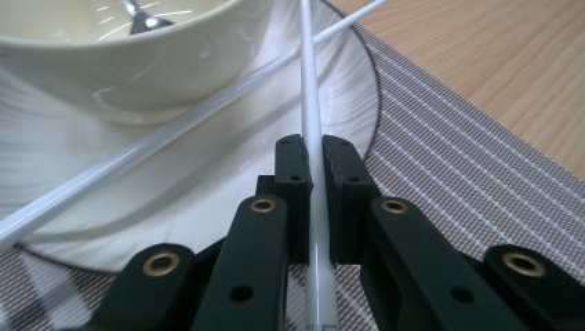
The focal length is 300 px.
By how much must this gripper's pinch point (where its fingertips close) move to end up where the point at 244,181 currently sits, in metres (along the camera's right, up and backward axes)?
(-0.032, -0.005, -0.028)

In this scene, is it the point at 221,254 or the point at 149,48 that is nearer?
the point at 221,254

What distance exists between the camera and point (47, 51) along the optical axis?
0.081 m

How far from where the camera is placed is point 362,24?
215 mm

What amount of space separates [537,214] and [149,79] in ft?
0.605

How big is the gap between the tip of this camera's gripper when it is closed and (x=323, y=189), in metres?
0.015

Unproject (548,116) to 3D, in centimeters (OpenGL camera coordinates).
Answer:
(15.8, 3.0, -18.3)

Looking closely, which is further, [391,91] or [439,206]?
[391,91]

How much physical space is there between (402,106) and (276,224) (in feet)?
0.448

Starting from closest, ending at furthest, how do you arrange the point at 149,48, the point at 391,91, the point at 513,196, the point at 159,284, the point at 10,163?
1. the point at 159,284
2. the point at 149,48
3. the point at 10,163
4. the point at 513,196
5. the point at 391,91

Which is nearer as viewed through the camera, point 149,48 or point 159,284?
point 159,284

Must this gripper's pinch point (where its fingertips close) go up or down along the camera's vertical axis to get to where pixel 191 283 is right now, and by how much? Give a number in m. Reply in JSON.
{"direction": "down", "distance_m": 0.021}

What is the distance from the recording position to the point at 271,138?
15.2 centimetres

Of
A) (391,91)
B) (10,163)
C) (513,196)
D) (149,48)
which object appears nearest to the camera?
(149,48)

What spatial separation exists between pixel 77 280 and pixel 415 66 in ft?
0.705

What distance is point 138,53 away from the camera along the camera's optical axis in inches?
3.37

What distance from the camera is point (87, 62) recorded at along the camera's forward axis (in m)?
0.085

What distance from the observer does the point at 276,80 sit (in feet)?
0.563

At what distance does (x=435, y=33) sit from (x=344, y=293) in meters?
0.193

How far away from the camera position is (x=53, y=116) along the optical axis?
0.473ft

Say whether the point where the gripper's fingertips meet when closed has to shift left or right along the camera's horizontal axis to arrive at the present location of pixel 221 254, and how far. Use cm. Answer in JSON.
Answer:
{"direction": "left", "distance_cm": 2.4}

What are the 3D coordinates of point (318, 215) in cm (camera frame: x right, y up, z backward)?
(0.8, -1.6, -9.3)

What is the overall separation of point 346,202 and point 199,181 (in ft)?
0.265

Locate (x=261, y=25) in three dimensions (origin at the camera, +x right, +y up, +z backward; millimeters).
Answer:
(-13, 57, -122)

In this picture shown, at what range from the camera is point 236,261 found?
0.058 metres

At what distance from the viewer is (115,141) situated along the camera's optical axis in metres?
0.143

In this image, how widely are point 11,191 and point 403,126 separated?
0.182 metres
